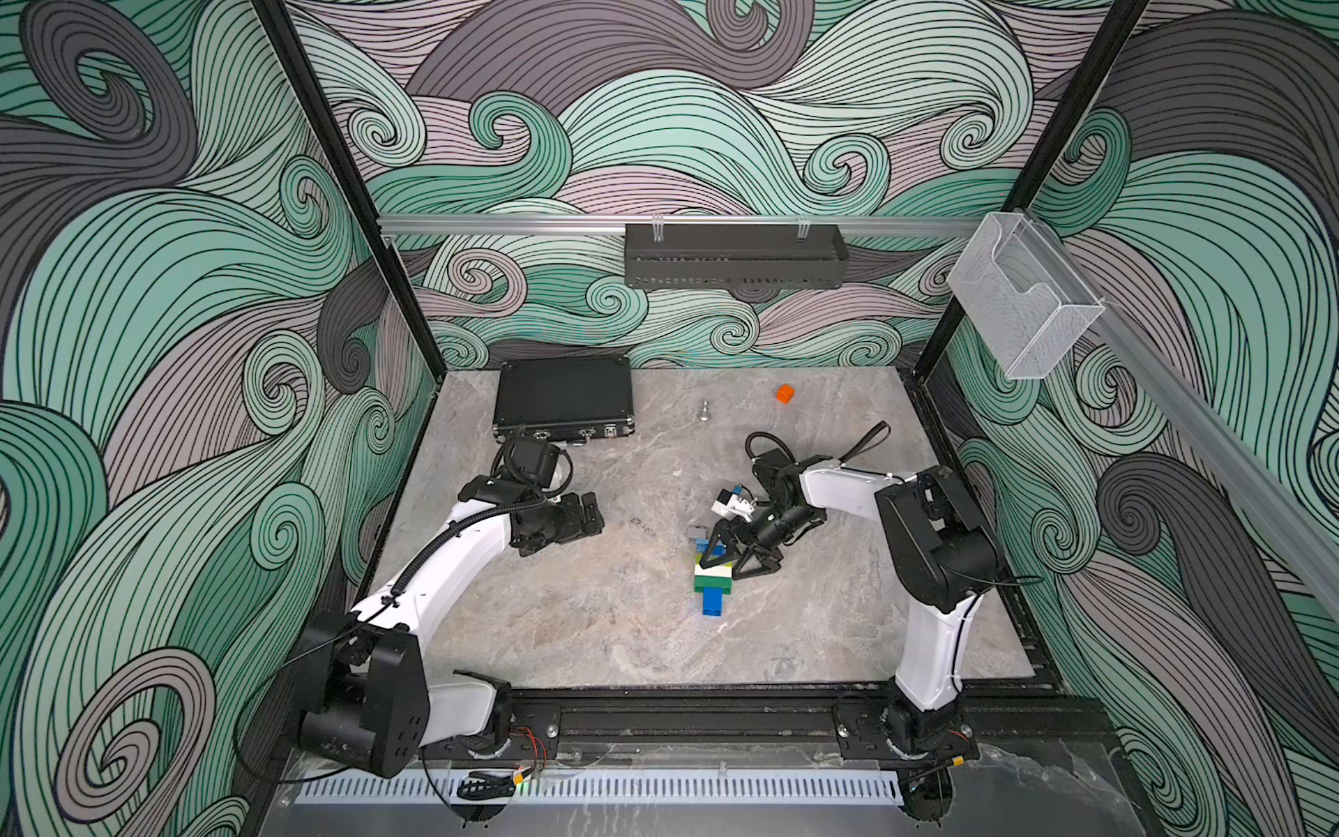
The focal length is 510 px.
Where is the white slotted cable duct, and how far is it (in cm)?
(855, 786), 71.1 cm
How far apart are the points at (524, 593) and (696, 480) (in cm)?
39.0
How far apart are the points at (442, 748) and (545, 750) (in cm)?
15.2
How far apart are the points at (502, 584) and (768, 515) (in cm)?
48.5
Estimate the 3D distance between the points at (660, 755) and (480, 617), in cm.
36.3
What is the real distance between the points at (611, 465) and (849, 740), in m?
0.62
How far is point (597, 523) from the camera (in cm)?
76.7
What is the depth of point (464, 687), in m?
0.60
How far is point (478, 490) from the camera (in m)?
0.60
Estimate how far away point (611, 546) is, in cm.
95.0
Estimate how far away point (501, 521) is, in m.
0.57
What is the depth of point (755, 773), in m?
0.72
